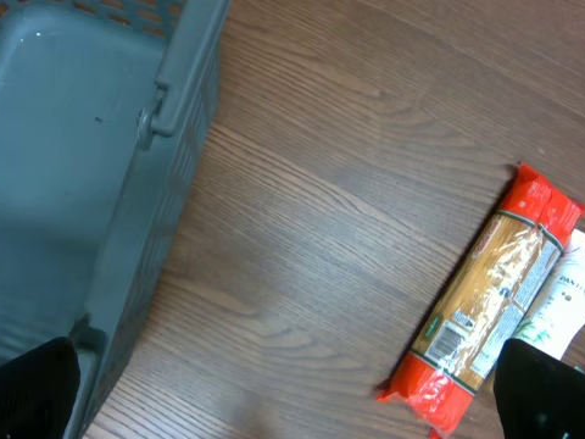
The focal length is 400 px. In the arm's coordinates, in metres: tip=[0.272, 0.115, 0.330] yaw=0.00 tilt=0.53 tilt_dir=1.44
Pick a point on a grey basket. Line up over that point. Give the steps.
Grey basket: pixel (53, 93)
Where the gripper would land: (255, 274)
Offset right in the picture ~ -0.217 m
Offset up in the picture ~ 0.189 m
Picture right, in the arm's axes = (cos(yaw), sin(yaw)) = (cos(0.00), sin(0.00)) = (1.000, 0.000)
Picture up, in the arm's axes = (-sin(yaw), cos(yaw)) = (0.000, 1.000)
Move = offset right * picture right + offset up * picture up = -0.217 * (1.000, 0.000) + 0.189 * (0.000, 1.000) = (-0.217, 0.189) m
Target = tip + move = (0.272, 0.115) + (-0.217, 0.189) = (0.055, 0.304) m
Distance to move = sqrt((-0.217)**2 + 0.189**2) = 0.288 m
Lined up before the move (within 0.02 m)? 0.288 >= 0.02, so no
